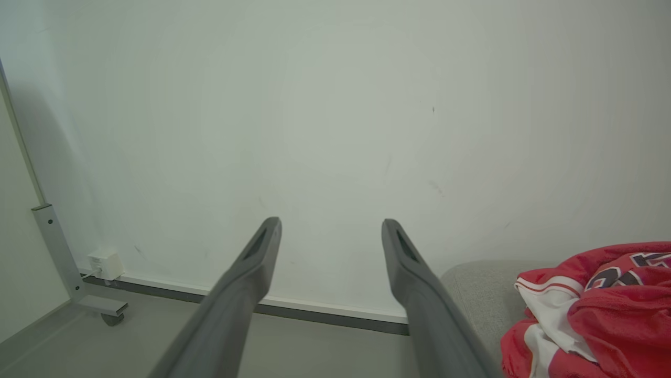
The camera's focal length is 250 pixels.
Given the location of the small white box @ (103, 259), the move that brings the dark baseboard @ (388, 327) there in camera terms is 35.9 inches left, 6.6 inches up and 4.3 inches forward.
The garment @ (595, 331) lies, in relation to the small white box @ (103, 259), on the right side of it in the image.
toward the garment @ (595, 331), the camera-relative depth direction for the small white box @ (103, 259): closer
